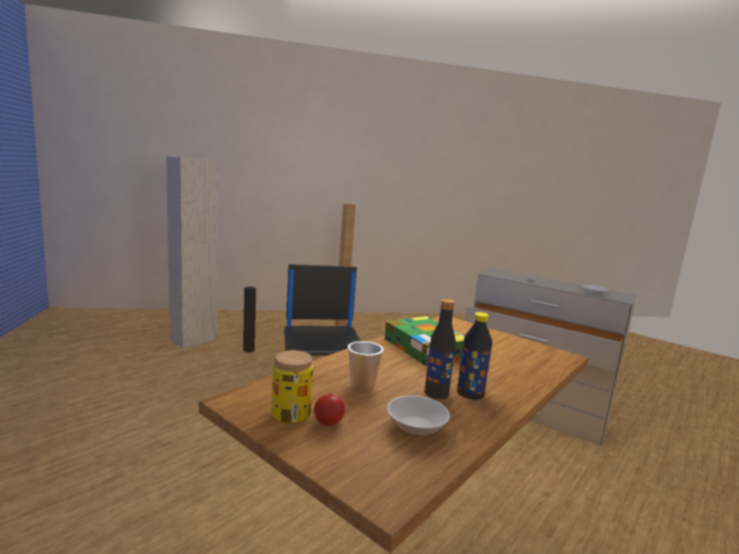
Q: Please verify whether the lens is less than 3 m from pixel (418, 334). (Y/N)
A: Y
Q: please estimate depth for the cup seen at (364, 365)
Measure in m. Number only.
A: 1.034
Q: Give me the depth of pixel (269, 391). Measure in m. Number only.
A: 1.024
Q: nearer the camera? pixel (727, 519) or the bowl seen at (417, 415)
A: bowl seen at (417, 415)
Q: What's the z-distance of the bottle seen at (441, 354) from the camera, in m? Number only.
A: 1.031
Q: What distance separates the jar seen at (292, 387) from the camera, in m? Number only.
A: 0.880
